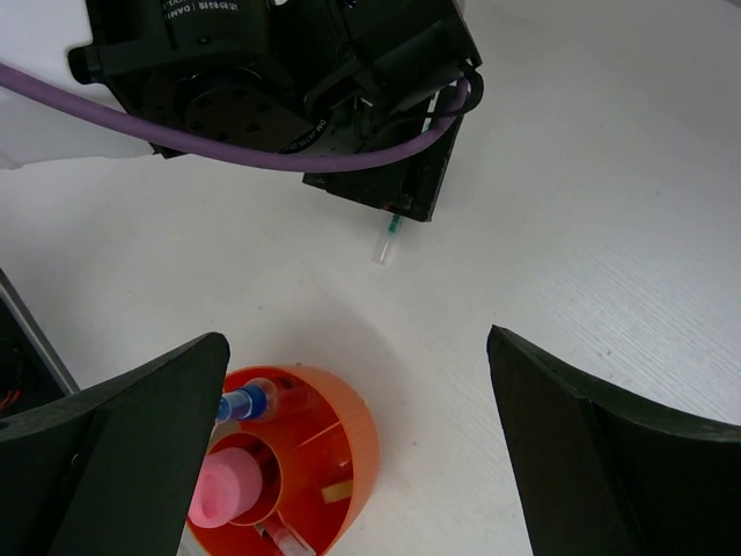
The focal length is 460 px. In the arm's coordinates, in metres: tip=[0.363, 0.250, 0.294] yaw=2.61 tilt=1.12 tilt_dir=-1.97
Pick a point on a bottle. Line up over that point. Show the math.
Bottle: pixel (263, 400)
Going straight down, the gripper lands at: (444, 368)
Offset right in the image ≈ -0.110 m
Offset up in the image ≈ -0.023 m
Image right, in the arm's axes = (cos(yaw), sin(yaw)) = (cos(2.61), sin(2.61)) = (-0.862, 0.507)
Image up, in the arm's axes = (-sin(yaw), cos(yaw)) = (-0.507, -0.862)
Move = offset right × image right + offset up × image up = -0.110 × (-0.862, 0.507) + (-0.023) × (-0.507, -0.862) = (0.106, -0.036) m
Target = tip + move = (0.363, 0.250) + (0.106, -0.036) = (0.469, 0.214) m
Length of the move = √(0.106² + (-0.036)²) = 0.112 m
Lined up already (within 0.02 m)? 0.112 ≥ 0.02, so no
